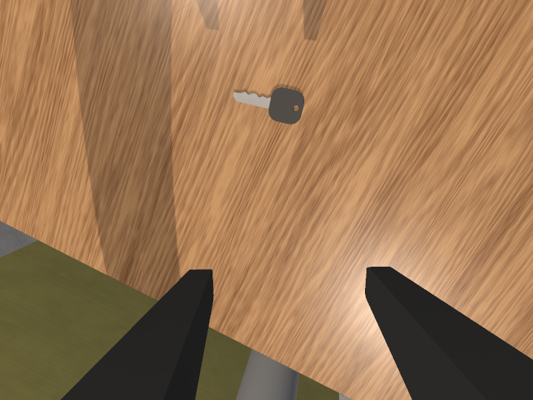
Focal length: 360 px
Give the fingertip-relative position of the point at (335,4), gripper frame.
From the current fingertip position, the point at (335,4) is reached by moving 4.1 cm to the right, 12.0 cm up and 14.8 cm forward.
After a 7 cm push forward along its pointing axis, is the end effector still shy of the key? Reply YES or NO.
YES
Does the point at (448,104) lie on the left-hand or right-hand side of the gripper?
In the photo, the point at (448,104) is found to the right of the gripper.
Exercise: find the lateral displacement from the fingertips to the point at (114,232).
Seen from the wrist camera, the point at (114,232) is offset from the fingertips by 13.3 cm to the left.
Question for the scene: gripper goes 9 cm ahead in its facing direction — is the point at (114,232) still beyond it? Reply YES or NO.
YES
Does the direction the gripper faces take it within 4 cm of the key? Reply YES or NO.
NO
